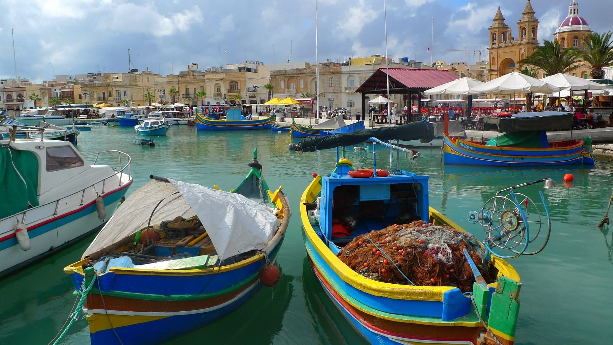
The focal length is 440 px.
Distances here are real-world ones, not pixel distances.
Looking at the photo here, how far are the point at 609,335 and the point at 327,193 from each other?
14.9ft

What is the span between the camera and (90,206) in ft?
33.5

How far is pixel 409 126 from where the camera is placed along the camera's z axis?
9477 mm

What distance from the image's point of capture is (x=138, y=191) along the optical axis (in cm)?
778

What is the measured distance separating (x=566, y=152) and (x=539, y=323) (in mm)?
15001

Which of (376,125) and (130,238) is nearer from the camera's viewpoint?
(130,238)

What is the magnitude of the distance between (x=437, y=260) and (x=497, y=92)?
19.8 metres

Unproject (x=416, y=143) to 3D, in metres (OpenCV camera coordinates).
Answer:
(6.71, -1.76, 27.08)

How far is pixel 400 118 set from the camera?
31078mm

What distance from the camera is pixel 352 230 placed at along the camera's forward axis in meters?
8.17

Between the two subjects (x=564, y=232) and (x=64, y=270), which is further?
(x=564, y=232)

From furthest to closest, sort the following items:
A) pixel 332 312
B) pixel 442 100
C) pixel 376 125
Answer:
pixel 442 100
pixel 376 125
pixel 332 312

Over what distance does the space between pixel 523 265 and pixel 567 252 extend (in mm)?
1445

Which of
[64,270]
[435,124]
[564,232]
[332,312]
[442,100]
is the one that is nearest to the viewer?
[64,270]

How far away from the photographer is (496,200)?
6203mm

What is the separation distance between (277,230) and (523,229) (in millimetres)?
4018

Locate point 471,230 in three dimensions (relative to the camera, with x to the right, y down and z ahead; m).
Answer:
(4.02, 1.42, 10.86)

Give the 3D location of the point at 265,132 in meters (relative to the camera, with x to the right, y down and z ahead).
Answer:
(-4.17, -4.01, 44.75)

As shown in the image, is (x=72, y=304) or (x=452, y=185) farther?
(x=452, y=185)

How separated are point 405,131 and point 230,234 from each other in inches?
187

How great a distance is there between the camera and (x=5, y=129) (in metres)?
19.8

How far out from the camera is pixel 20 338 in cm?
654

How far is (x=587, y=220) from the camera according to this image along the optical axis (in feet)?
38.7
